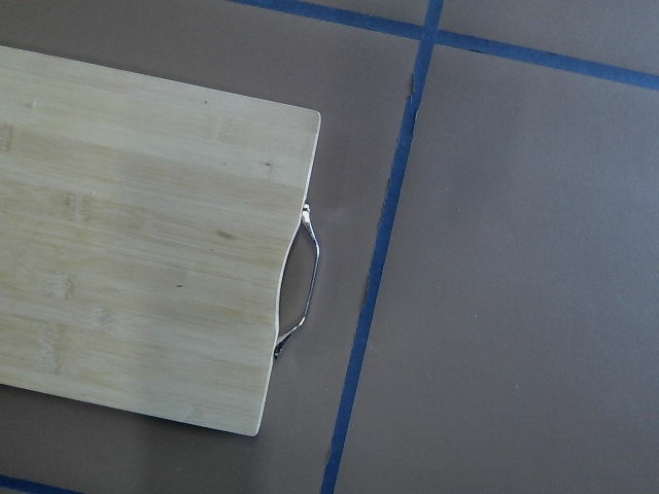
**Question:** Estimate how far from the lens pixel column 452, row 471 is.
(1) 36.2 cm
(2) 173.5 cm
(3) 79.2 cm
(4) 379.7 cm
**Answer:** 1

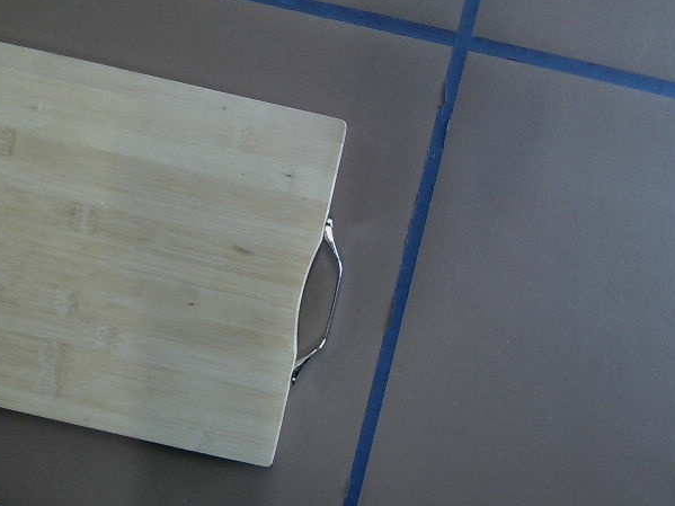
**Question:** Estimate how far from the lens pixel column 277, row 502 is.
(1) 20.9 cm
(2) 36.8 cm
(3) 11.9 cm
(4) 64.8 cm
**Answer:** 2

